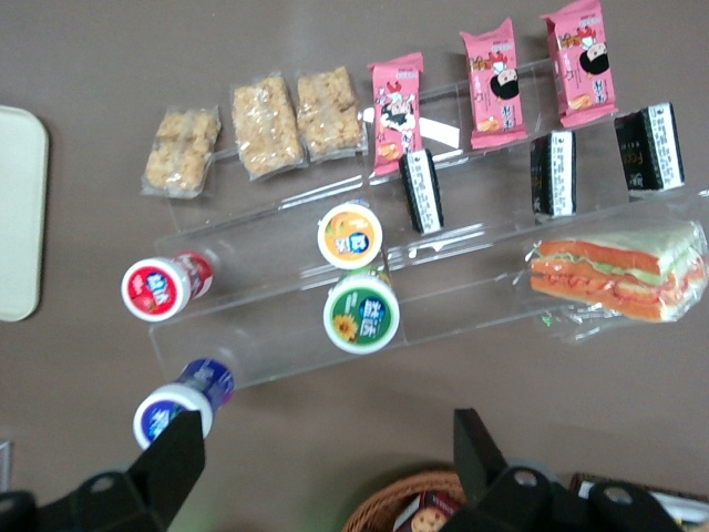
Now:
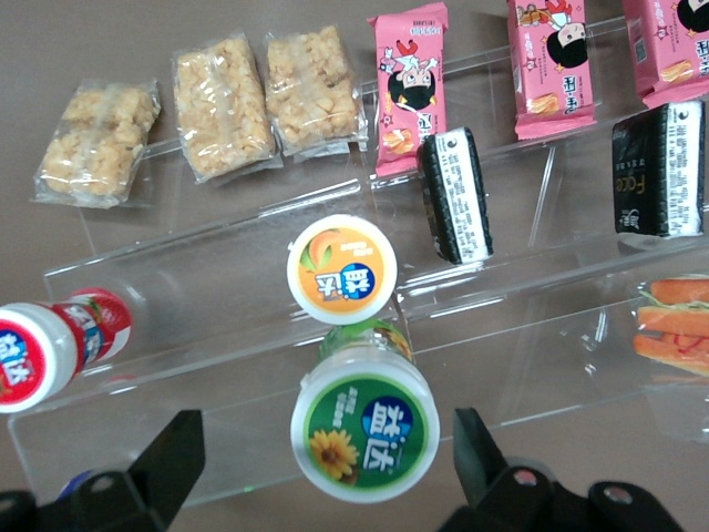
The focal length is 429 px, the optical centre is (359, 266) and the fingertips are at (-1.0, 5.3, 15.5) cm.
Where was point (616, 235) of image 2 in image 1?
[534, 215]
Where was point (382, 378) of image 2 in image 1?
[370, 288]
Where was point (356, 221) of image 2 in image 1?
[358, 207]
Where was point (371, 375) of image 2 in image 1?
[364, 287]
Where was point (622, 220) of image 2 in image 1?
[534, 204]
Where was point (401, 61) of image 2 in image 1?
[390, 96]
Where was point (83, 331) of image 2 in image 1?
[191, 276]
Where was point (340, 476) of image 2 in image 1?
[348, 339]
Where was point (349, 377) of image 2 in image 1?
[353, 288]
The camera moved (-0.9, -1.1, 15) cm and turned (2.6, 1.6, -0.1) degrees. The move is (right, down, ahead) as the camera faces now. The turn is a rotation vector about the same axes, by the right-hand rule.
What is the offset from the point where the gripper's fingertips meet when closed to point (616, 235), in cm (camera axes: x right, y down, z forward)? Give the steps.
Match in image 1: (534, 215)
Lens distortion: small
Without the rotation = (534, 215) rotated by (-2.6, -1.6, 0.1) degrees = (520, 235)
Shift in x = 520 - 616 = -96 px
Pixels from centre = 520 - 359 = 161 px
Depth = (focal length * move right - pixels from centre * move ahead) / shift = (429 * (-0.9) - 161 * 15) / (-96) = (-386.1 - 2415) / (-96) = -2801.1 / (-96) = 29.2 cm
Right of the camera ≈ 17.7 cm
Down from the camera ≈ -2.2 cm
From the fingertips = (right, down, depth) - fingertips = (17.7, -2.2, 29.2) - (-1.0, 5.3, 15.5) = (18.7, -7.5, 13.7) cm
Between the fingers? no
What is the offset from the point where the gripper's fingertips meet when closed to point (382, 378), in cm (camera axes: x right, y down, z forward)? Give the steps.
Match in image 1: (370, 288)
Lens distortion: small
Without the rotation = (370, 288) rotated by (-2.6, -1.6, 0.1) degrees = (358, 308)
Shift in y = 308 - 378 = -70 px
Pixels from centre = 308 - 266 = 42 px
Depth = (focal length * move down - pixels from centre * move ahead) / shift = (429 * (-1.1) - 42 * 15) / (-70) = (-471.9 - 630) / (-70) = -1101.9 / (-70) = 15.7 cm
Right of the camera = (x - centre x) * depth / focal length = (382 - 359) * 15.7 / 429 = 0.8 cm
Down from the camera = (y - centre y) * depth / focal length = (378 - 266) * 15.7 / 429 = 4.1 cm
From the fingertips = (right, down, depth) - fingertips = (0.8, 4.1, 15.7) - (-1.0, 5.3, 15.5) = (1.8, -1.2, 0.2) cm
Between the fingers? maybe
